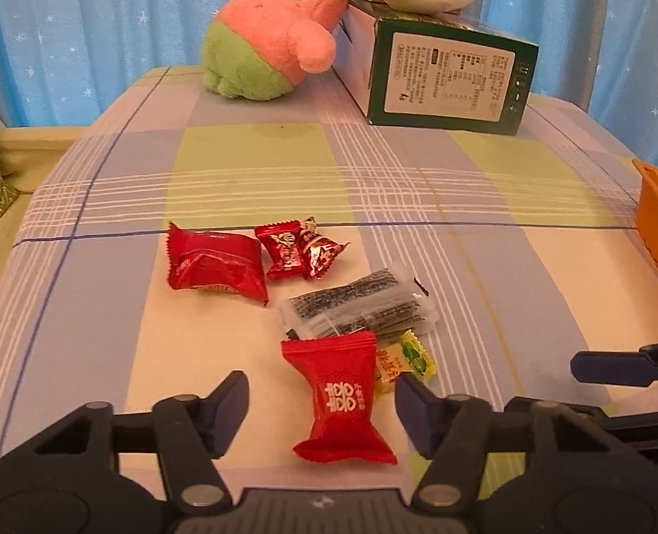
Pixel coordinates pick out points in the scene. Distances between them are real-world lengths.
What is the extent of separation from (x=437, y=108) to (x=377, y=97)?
0.074m

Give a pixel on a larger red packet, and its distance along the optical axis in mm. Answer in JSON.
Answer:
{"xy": [216, 266], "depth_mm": 230}

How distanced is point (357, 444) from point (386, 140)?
32.3cm

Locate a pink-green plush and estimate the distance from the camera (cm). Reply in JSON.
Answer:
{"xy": [273, 40], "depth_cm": 40.3}

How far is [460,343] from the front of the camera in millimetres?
237

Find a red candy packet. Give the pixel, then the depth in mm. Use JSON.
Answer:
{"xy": [341, 396], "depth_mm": 176}

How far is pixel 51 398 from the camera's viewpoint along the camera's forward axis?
0.181 m

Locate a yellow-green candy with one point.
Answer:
(406, 361)

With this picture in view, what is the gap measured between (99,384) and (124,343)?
3.0cm

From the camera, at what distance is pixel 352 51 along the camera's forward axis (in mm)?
466

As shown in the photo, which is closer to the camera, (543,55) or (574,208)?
(574,208)

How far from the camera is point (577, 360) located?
0.202 metres

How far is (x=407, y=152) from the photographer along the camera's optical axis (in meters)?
0.395

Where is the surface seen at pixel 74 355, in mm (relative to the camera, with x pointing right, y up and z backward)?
(-151, -51, -203)

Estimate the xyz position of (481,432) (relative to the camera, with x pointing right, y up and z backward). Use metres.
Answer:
(0.034, -0.036, -0.080)

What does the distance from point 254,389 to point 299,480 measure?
0.179ft

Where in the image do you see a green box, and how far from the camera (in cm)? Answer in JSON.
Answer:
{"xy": [447, 79], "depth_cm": 40.7}

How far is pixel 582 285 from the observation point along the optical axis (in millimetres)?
284

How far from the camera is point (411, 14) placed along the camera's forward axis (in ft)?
1.246

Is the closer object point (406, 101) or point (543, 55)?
point (406, 101)

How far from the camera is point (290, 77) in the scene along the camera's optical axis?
0.436 meters

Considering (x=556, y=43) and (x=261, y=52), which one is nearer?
(x=261, y=52)
